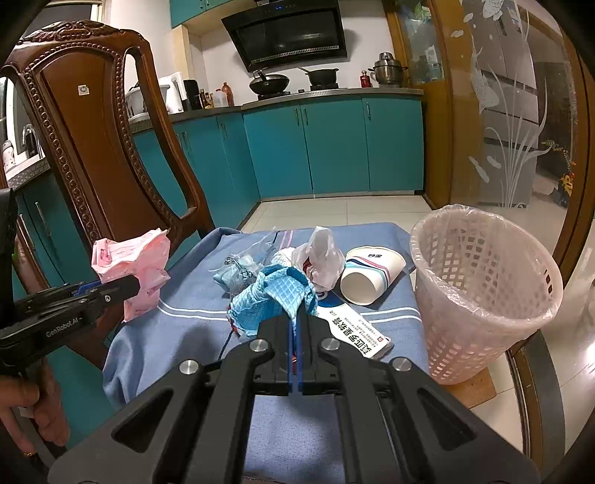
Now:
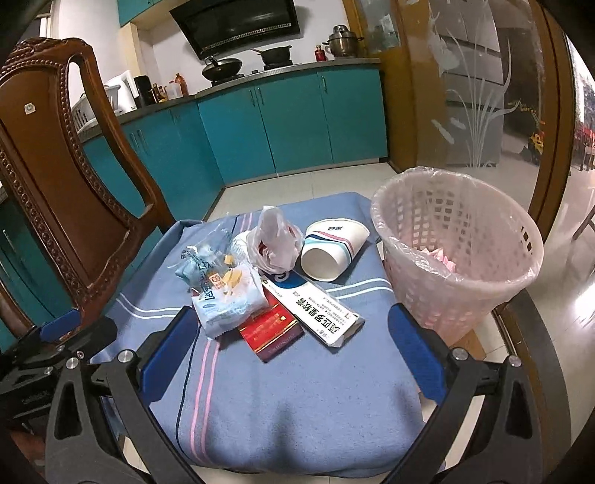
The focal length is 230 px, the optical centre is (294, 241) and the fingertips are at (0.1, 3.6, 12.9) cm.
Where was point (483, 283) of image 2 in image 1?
[506, 320]
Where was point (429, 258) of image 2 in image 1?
[459, 293]
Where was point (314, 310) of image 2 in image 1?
[348, 330]
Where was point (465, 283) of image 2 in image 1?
[489, 318]
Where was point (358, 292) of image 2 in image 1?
[390, 318]
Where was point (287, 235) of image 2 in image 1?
[334, 256]
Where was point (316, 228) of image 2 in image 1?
[356, 254]
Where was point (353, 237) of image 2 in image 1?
[391, 266]
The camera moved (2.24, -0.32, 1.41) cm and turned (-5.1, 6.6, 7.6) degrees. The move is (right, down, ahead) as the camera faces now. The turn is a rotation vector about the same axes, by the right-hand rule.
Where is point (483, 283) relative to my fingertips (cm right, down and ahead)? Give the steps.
Match in image 1: (506, 320)
Lens distortion: too large to triangulate
Depth by eye: about 16.7 cm
Right of the camera: about 18.8 cm
Down from the camera: about 4.2 cm
From the fingertips = (right, down, depth) - fingertips = (18.8, 4.2, 16.7) - (0.1, 3.6, 12.9) = (18.7, 0.6, 3.8) cm
Between the fingers? no
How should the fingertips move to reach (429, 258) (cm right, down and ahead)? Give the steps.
Match in image 1: (459, 293)
Lens distortion: too large to triangulate
Depth by eye: about 21.0 cm
Right of the camera: about 14.1 cm
Down from the camera: about 1.8 cm
From the fingertips = (right, down, depth) - fingertips = (14.1, 1.8, 21.0) - (0.1, 3.6, 12.9) = (14.0, -1.8, 8.1) cm
Between the fingers? no
